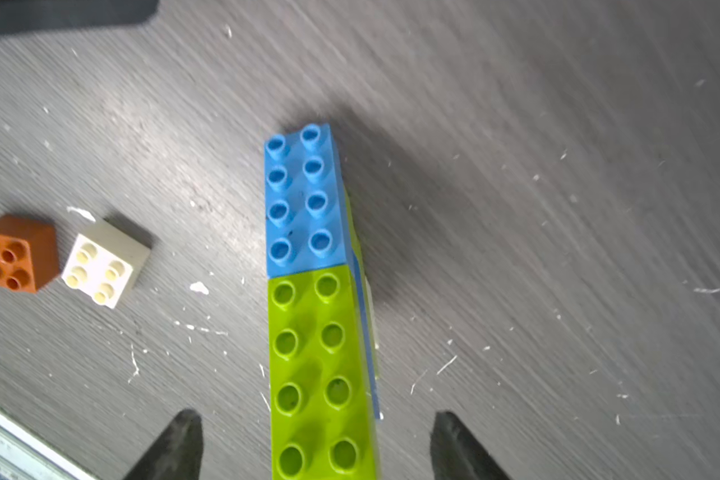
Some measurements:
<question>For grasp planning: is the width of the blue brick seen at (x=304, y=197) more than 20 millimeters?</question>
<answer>Yes.</answer>
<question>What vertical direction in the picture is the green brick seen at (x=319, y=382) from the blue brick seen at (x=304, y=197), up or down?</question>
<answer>Down.</answer>
